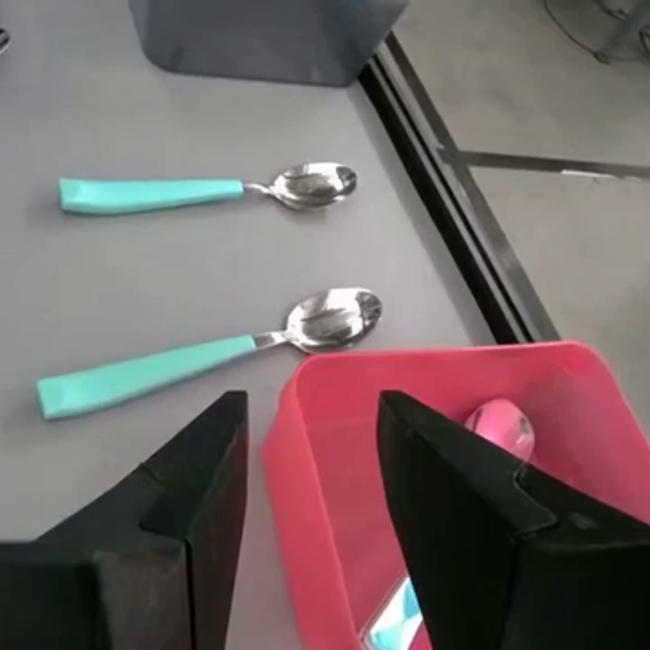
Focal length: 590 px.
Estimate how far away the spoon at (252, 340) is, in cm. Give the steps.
Real span ≈ 19.1 cm
Edge pixels: (38, 394), (381, 308)
Span in the image = √((381 - 38)² + (394 - 308)²) = 354 px
Depth = focal length · real span / span in the image = 590 · 19.1 / 354 = 31.8 cm
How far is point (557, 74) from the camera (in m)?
2.505
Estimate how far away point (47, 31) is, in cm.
39.9
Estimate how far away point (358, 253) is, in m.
0.388
